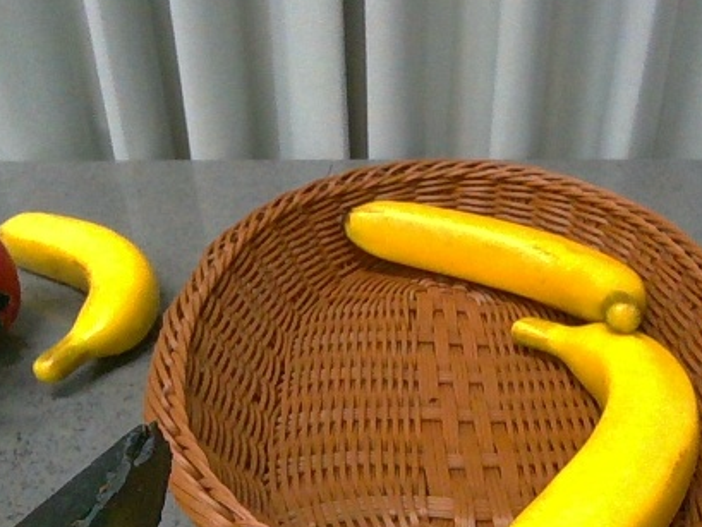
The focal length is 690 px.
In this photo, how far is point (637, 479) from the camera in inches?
9.10

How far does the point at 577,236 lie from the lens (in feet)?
1.36

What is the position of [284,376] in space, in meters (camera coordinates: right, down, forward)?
(-0.034, 0.058, 0.349)

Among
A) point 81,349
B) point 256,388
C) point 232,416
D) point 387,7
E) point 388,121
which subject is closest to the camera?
point 232,416

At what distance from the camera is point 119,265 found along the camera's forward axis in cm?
41.0

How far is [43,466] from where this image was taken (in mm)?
314

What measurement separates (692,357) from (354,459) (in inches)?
6.40

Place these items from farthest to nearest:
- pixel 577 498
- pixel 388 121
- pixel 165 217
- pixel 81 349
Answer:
1. pixel 388 121
2. pixel 165 217
3. pixel 81 349
4. pixel 577 498

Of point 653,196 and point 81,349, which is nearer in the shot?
point 81,349

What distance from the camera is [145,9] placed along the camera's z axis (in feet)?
2.09

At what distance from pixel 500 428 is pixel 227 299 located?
0.15m

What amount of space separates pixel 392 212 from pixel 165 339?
0.18m

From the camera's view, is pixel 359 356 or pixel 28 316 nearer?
pixel 359 356

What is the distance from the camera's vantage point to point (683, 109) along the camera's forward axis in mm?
659

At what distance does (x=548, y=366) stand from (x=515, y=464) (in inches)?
2.91

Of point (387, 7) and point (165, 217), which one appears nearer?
point (165, 217)

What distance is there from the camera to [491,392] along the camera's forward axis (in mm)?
333

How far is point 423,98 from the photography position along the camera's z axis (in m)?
0.67

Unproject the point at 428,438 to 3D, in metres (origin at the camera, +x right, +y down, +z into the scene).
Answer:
(0.035, 0.079, 0.307)

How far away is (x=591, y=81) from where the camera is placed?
0.65 m

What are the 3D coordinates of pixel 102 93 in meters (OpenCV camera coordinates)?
(-0.235, -0.160, 0.654)

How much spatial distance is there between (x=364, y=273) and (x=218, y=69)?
0.31 m

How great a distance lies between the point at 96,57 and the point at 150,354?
366mm
